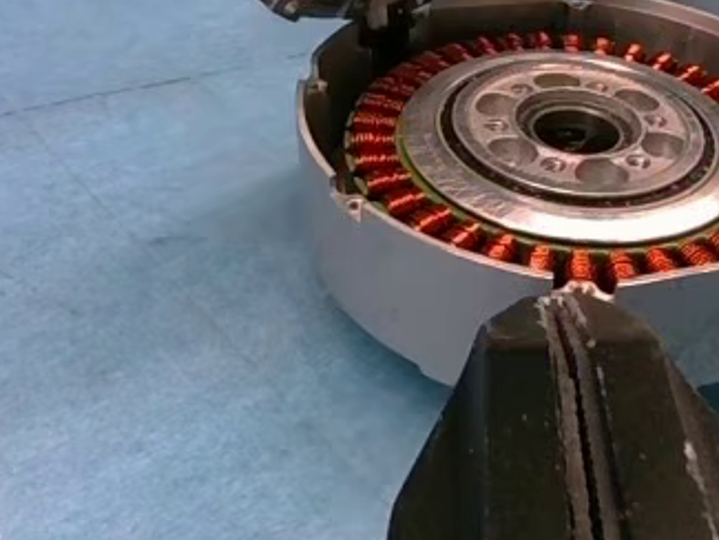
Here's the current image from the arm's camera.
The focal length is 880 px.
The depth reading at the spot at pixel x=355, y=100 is 162 millimeters.
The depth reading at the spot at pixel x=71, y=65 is 211 millimeters.
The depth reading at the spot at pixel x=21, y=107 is 198 millimeters.
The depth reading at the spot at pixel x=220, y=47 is 220 millimeters.
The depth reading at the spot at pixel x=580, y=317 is 85 millimeters.
